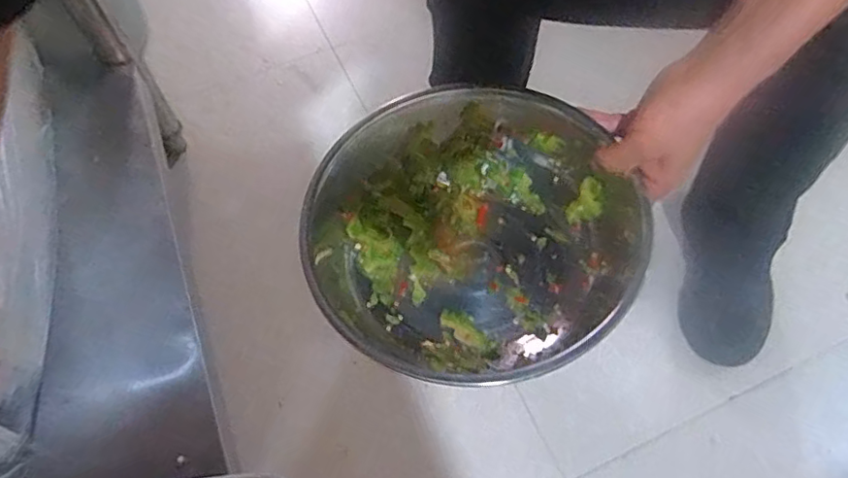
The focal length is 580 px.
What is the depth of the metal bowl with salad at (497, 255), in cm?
47.9
